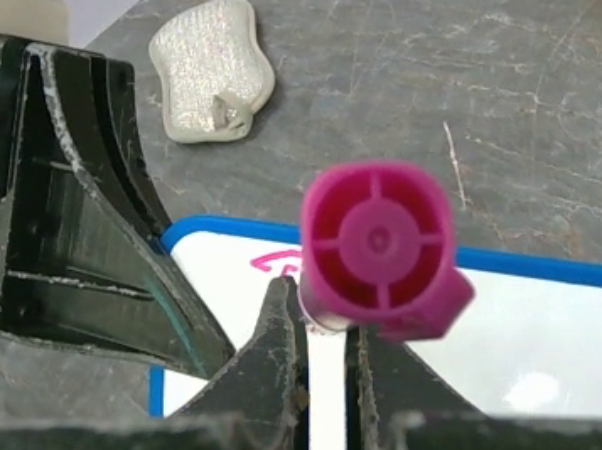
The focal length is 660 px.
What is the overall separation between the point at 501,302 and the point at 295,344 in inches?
3.64

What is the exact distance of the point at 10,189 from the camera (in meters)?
0.218

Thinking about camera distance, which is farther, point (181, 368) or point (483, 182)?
point (483, 182)

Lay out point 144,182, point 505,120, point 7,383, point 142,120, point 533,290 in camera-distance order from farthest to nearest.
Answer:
point 142,120, point 7,383, point 505,120, point 144,182, point 533,290

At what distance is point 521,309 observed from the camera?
17.7 cm

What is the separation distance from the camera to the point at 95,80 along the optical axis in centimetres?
24.1

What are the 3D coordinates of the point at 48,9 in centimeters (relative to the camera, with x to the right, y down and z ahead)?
(-9.0, -7.7, 23.9)

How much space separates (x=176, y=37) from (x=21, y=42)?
1.094 ft

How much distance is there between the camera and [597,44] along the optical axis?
1.327 ft

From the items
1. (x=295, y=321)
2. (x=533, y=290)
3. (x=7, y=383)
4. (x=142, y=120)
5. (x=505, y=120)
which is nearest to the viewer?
(x=295, y=321)

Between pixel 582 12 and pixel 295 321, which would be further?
pixel 582 12

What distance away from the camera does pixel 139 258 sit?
0.225m

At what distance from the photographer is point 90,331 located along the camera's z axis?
23.4cm

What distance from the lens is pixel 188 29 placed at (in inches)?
20.91

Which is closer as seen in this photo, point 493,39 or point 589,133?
point 589,133

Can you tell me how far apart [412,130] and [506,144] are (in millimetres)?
62

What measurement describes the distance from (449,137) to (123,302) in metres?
0.249

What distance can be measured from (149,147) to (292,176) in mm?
129

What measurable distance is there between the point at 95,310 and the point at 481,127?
0.266 meters

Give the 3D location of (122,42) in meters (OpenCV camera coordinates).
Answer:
(-0.158, -0.161, 0.591)

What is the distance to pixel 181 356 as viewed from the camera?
226 mm

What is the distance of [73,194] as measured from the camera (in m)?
0.227

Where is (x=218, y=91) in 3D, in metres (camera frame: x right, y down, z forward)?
(-0.059, -0.095, 0.476)
